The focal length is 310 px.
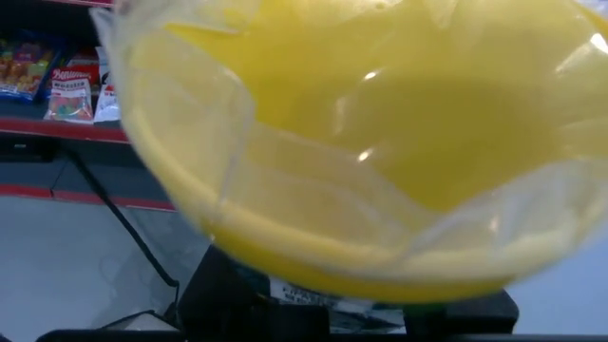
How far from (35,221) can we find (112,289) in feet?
1.386

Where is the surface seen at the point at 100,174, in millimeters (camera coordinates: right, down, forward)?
(-763, 9, 1187)

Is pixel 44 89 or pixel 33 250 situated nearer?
pixel 44 89

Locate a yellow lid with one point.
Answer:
[381, 142]

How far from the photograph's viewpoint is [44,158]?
1188 millimetres

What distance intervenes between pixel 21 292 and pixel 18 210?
0.315 meters

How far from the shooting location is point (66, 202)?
1.237m

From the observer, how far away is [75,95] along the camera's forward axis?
2.707 ft

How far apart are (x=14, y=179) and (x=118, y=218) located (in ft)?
1.287

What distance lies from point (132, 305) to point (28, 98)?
2.414 feet

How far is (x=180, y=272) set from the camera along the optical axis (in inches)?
45.93

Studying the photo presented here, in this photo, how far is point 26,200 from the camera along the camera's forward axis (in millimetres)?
1232

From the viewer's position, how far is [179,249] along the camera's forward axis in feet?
3.933

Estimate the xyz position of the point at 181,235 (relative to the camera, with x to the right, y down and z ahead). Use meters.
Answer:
(-0.465, 0.246, 1.217)

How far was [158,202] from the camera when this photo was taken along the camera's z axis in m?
1.162

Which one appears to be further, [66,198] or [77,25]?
[66,198]

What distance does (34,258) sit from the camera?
3.811 feet

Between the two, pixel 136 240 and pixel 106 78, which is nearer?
pixel 106 78
